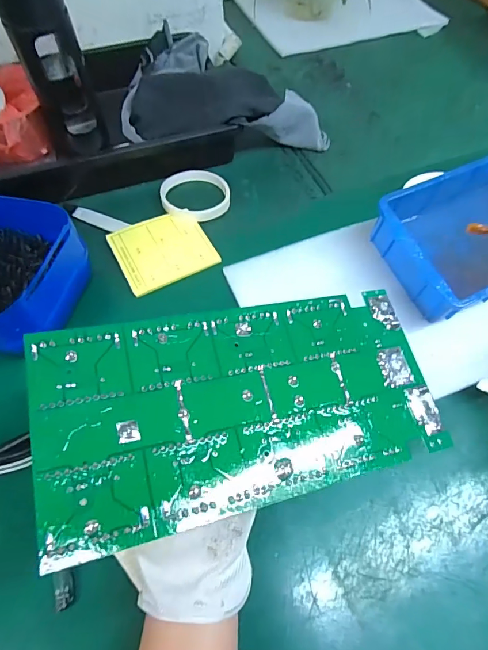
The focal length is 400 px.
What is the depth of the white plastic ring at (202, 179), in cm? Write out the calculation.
Opposite edges: (159, 196), (230, 196)
True span ≈ 8.9 cm
Span in pixels = 230 - 159 = 71 px
Depth = focal length * true span / span in pixels = 400 * 8.9 / 71 = 50.1 cm
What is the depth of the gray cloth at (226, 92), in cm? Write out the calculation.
Opposite edges: (121, 130), (329, 140)
True span ≈ 29.1 cm
Span in pixels = sqrt((329 - 121)^2 + (140 - 130)^2) = 208 px
Depth = focal length * true span / span in pixels = 400 * 29.1 / 208 = 56.0 cm
